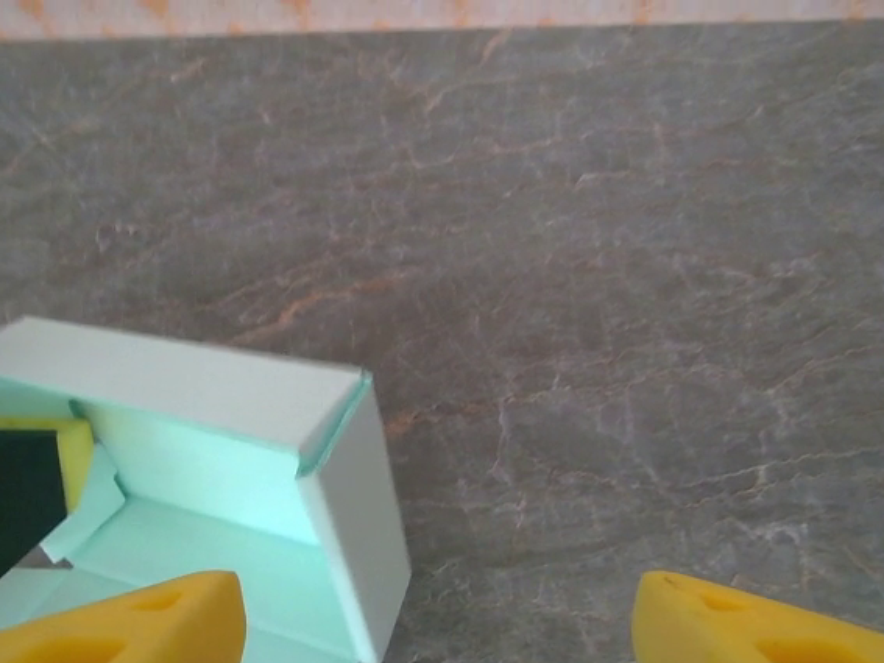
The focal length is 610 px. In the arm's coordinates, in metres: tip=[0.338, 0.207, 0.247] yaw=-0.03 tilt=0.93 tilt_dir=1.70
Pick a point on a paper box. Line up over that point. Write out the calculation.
Paper box: pixel (240, 460)
Spot straight below the gripper: (533, 646)
Gap right in the image ≈ -0.102 m
Gap up in the image ≈ 0.063 m
Image right, in the arm's axes = (cos(yaw), sin(yaw)) = (cos(-0.03), sin(-0.03)) = (1.000, -0.030)
Image up, in the arm's axes = (-sin(yaw), cos(yaw)) = (0.030, 1.000)
Move = gap right · image right + gap up · image up = -0.102 · (1.000, -0.030) + 0.063 · (0.030, 1.000) = (-0.100, 0.066) m
Goal = tip + move = (0.338, 0.207) + (-0.100, 0.066) = (0.238, 0.273) m
Distance to move = √((-0.100)² + 0.066²) = 0.120 m
Lined up before moving (within 0.02 m)? 0.120 ≥ 0.02, so no
